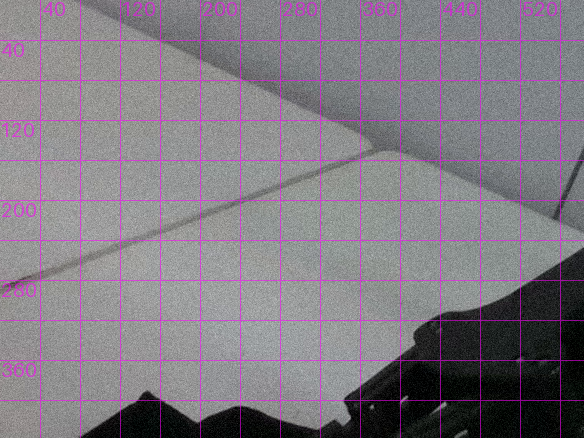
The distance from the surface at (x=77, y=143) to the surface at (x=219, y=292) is 197 mm.
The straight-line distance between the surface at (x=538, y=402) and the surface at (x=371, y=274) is 321 mm.
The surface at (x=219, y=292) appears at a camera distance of 560 mm.
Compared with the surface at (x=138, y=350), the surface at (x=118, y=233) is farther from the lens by 109 mm.
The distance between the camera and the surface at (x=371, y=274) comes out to 645 mm.
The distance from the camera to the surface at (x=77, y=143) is 696 mm.
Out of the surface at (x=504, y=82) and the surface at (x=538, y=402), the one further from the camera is the surface at (x=504, y=82).
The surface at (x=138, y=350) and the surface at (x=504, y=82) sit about 510 mm from each other.
